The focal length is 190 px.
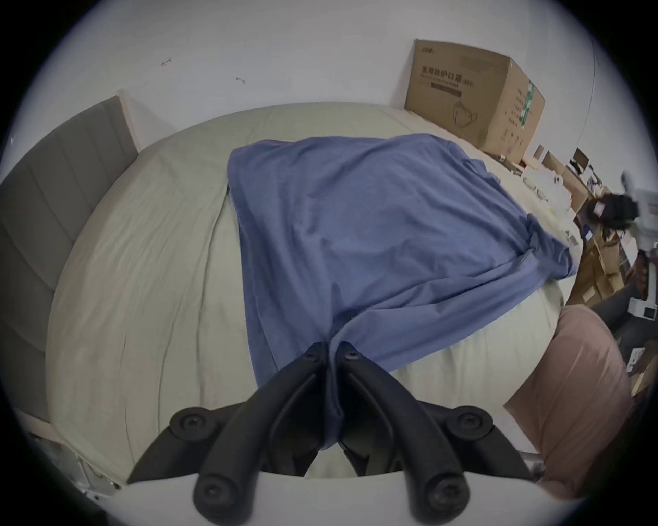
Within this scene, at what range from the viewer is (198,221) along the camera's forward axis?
22.5 centimetres

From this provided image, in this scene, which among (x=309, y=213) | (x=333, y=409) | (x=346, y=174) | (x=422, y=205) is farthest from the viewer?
(x=346, y=174)

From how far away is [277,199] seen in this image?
0.753 feet

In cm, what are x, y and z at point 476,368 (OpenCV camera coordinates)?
(14.4, 10.3, 13.7)

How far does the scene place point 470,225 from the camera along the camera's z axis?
0.239m

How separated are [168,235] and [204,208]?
6.7 centimetres

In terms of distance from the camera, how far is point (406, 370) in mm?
137

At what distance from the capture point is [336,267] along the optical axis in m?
0.178

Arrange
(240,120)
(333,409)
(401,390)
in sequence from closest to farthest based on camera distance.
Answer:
(401,390), (333,409), (240,120)

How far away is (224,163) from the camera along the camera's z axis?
32.4 centimetres

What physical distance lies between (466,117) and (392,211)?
2.855 ft

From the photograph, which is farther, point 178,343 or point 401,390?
point 178,343

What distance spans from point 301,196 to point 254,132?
0.388 m

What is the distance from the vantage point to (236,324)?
0.508 feet

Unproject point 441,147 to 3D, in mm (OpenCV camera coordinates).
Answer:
(285, -297, 386)

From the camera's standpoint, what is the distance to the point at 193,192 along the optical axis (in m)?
0.266

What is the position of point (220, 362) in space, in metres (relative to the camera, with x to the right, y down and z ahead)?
(-0.091, 0.083, 0.133)

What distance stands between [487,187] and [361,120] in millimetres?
450

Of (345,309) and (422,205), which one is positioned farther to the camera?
(422,205)

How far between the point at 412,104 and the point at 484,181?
903 mm

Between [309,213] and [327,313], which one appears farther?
[309,213]

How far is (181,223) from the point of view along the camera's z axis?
0.224m

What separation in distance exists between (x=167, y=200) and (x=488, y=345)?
511 mm
